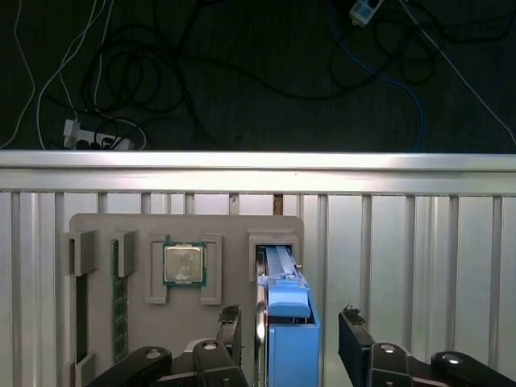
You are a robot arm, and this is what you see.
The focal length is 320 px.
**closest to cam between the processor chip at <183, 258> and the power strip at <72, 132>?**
Looks like the processor chip.

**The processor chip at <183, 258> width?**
I'd say 3.4 centimeters.

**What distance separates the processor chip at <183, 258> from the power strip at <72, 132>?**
The distance is about 103.9 centimeters.

